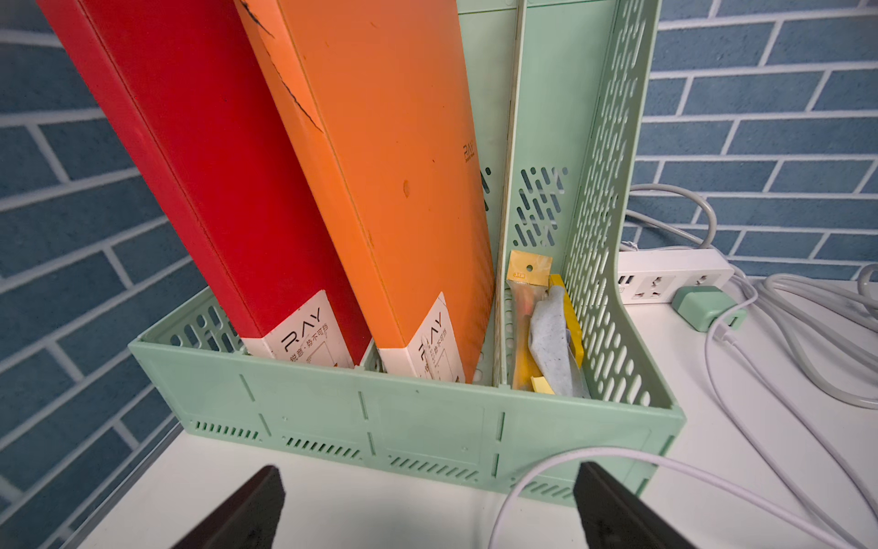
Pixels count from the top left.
How far must the jaws travel forward to reach the level of the green rack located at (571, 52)? Answer in mm.
282mm along the approach axis.
How far must the jaws travel forward to reach the level of the power strip? Answer in mm.
238mm along the approach axis.
How do I reposition the tool tip sideways and up or down so it's aimed at the green rack? Answer in mm.
Move 131mm to the right and 146mm up to align with the green rack.
